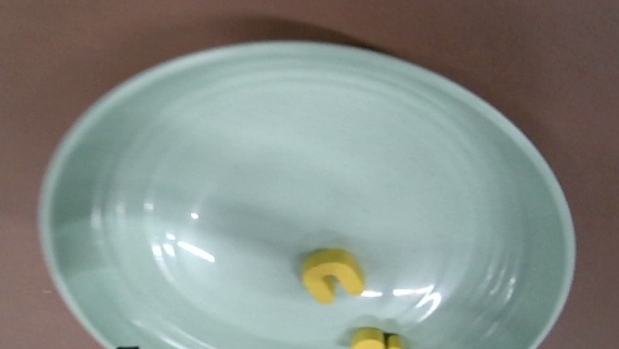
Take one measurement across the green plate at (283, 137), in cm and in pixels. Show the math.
Actual size ≈ 18.6 cm
Opposite edges: (40, 211), (574, 256)
Size in the image = √((574 − 40)² + (256 − 211)²) = 536 px
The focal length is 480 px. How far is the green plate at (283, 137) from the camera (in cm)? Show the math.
Depth = focal length × actual size / size in the image = 480 × 18.6 / 536 = 16.7 cm
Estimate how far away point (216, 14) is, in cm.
15.1
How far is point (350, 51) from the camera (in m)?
0.127
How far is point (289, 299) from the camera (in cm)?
22.0
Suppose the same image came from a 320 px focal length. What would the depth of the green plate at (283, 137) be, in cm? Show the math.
Depth = focal length × actual size / size in the image = 320 × 18.6 / 536 = 11.1 cm
